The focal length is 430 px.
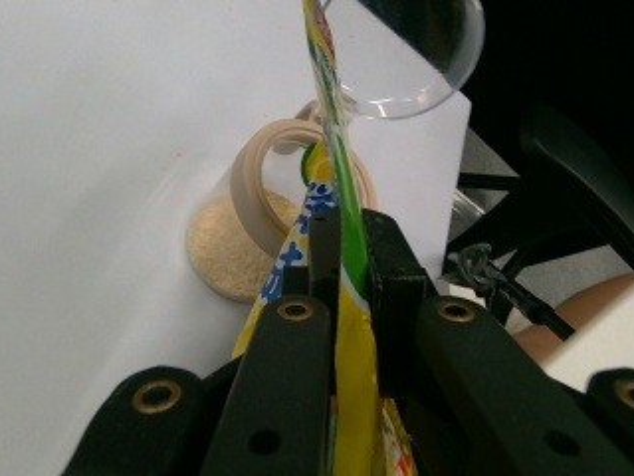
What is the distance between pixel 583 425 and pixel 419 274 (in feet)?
0.119

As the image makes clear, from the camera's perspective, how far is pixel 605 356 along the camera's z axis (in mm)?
115

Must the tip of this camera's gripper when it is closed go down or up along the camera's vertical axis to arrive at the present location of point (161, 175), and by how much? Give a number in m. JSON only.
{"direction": "up", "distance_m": 0.042}

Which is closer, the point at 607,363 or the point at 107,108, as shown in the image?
the point at 607,363

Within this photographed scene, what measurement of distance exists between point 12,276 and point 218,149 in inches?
5.92

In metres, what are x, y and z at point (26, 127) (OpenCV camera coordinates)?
(-0.166, -0.063, 0.240)

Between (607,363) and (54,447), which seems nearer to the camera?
(607,363)

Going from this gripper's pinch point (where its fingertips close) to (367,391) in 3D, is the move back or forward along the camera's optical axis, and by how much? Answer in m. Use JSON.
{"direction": "back", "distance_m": 0.032}

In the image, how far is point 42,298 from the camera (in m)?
0.216

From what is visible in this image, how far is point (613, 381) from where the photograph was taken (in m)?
0.061

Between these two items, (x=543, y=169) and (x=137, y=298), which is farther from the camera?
(x=543, y=169)

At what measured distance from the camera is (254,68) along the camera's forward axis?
35.1 cm

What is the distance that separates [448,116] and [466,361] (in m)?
0.463

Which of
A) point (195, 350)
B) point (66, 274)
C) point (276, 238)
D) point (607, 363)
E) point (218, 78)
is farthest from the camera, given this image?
point (218, 78)

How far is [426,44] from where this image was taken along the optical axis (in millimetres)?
211

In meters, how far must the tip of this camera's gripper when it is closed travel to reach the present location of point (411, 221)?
0.290

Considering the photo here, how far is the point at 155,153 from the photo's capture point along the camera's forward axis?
0.278m

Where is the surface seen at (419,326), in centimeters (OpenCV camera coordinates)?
(1.8, 1.5, 7.5)

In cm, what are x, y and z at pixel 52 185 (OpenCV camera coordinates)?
(-14.9, -3.0, 23.7)

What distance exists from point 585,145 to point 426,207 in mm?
220

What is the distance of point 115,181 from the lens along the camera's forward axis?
10.13 inches

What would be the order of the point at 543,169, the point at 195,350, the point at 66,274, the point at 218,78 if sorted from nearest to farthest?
1. the point at 66,274
2. the point at 195,350
3. the point at 218,78
4. the point at 543,169

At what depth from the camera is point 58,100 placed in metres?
0.255

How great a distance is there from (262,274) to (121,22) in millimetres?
205

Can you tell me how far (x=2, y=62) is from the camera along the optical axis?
9.63 inches

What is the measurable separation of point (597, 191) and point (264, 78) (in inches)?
14.20

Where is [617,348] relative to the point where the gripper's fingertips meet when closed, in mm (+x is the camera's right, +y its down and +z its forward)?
(73, 27, 4)
